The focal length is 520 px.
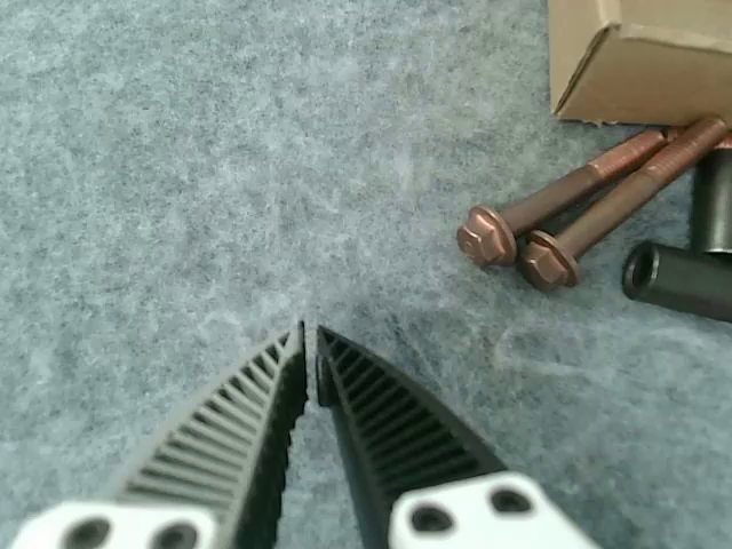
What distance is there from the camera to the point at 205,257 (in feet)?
0.493

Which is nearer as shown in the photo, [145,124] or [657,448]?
[657,448]

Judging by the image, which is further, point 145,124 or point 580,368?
point 145,124

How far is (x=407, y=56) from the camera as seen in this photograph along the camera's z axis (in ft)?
0.585

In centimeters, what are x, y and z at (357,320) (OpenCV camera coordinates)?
(-0.2, 1.2, 14.8)

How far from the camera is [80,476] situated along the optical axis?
0.136 metres

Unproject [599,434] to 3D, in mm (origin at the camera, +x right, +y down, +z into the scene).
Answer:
(64, 42, 141)

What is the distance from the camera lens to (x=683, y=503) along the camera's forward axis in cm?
13.4

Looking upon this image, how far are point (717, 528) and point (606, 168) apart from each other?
0.329ft

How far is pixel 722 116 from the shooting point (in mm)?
149

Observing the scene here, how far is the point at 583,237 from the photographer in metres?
0.141

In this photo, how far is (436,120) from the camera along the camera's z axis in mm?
170

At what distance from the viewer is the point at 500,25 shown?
0.180m

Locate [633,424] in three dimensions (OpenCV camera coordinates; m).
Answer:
(0.073, 0.040, 0.141)

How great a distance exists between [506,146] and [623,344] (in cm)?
7.0

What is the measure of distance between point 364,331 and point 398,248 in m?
0.028

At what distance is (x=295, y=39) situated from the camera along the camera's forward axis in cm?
18.3

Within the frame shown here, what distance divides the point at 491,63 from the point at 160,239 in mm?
123

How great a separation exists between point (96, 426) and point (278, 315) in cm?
5.7

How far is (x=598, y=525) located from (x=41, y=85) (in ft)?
0.737

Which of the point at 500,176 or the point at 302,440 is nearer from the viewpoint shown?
the point at 302,440
